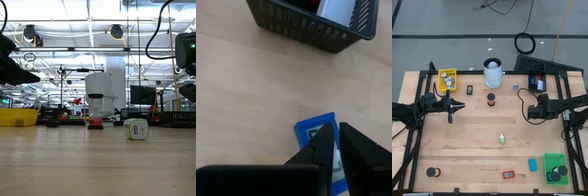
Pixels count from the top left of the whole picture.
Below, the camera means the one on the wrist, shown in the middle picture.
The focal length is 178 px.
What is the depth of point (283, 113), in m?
0.165
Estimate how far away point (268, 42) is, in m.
0.182
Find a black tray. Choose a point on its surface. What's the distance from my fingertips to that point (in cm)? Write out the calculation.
Where the fingertips would meet: pixel (334, 129), depth ~ 10.9 cm
Black tray: pixel (306, 24), depth ~ 16.2 cm
Ahead = object depth - fingertip depth = 16.2 - 10.9 = 5.3 cm
Right of the fingertips ~ -2.1 cm
Down from the fingertips ~ -8.7 cm
Straight-line distance = sqrt(ahead**2 + right**2 + down**2) = sqrt(5.3**2 + (-2.1)**2 + (-8.7)**2) = 10.4 cm
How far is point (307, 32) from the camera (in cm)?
17.3
